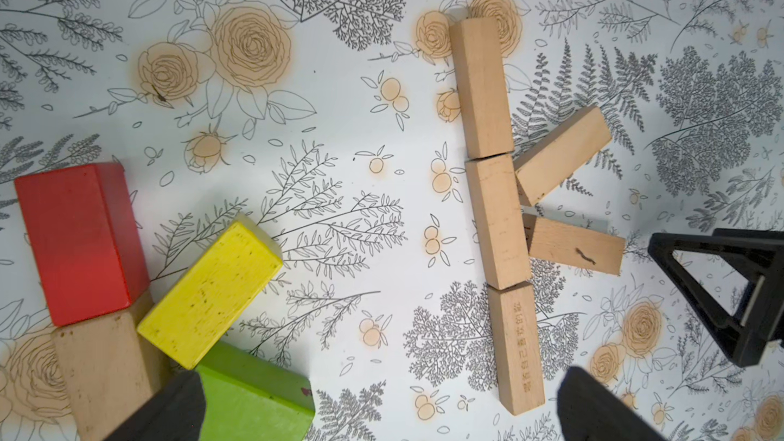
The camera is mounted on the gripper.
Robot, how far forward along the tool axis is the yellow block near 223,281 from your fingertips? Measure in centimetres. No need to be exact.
6 cm
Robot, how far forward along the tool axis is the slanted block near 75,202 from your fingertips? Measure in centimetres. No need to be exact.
6 cm
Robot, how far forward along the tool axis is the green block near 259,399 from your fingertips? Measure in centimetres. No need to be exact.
4 cm
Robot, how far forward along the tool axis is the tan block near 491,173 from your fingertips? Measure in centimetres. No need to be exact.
13 cm
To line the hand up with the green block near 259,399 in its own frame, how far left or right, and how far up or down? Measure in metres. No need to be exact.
left 0.05 m / down 0.07 m
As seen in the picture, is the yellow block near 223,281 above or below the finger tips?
above
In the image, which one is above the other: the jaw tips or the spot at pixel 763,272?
the spot at pixel 763,272
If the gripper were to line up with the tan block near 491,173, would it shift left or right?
right
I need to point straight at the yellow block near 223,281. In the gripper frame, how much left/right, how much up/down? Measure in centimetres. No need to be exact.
left 7 cm / down 2 cm
